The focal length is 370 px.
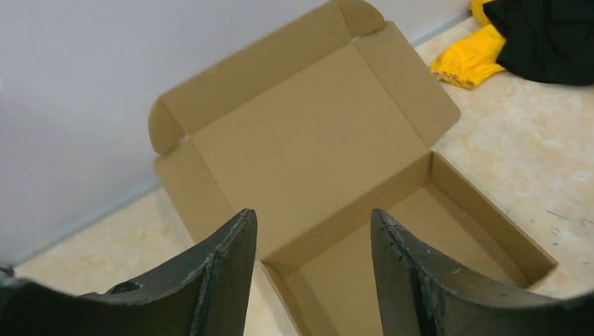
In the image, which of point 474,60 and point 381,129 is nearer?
point 381,129

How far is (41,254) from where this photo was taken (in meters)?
0.62

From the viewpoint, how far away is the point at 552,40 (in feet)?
1.79

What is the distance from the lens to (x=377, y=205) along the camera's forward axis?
47.3 centimetres

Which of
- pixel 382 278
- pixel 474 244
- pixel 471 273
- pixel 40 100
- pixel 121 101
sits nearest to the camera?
pixel 471 273

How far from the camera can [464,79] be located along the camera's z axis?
564 millimetres

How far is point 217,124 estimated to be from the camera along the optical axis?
46.3 centimetres

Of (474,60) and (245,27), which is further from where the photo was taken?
(474,60)

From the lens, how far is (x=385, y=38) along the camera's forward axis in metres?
0.46

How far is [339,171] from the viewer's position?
1.472ft

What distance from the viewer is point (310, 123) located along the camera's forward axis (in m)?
0.46

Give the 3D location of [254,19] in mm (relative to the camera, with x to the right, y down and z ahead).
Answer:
(-61, -216, 533)

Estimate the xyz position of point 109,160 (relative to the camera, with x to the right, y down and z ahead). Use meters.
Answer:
(-0.293, -0.012, 0.583)

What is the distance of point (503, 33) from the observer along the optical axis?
1.913 ft

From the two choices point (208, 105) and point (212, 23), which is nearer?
point (208, 105)

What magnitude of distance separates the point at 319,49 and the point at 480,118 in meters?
0.27

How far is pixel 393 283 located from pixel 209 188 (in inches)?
14.45

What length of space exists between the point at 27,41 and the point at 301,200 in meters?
0.36

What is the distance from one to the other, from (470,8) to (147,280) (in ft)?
2.56

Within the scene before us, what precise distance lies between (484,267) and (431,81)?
0.23 meters

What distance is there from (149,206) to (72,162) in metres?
0.13

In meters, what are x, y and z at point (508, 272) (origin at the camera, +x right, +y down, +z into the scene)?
(0.244, 0.120, 0.408)

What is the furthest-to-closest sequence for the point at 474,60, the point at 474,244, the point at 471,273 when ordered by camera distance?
1. the point at 474,60
2. the point at 474,244
3. the point at 471,273
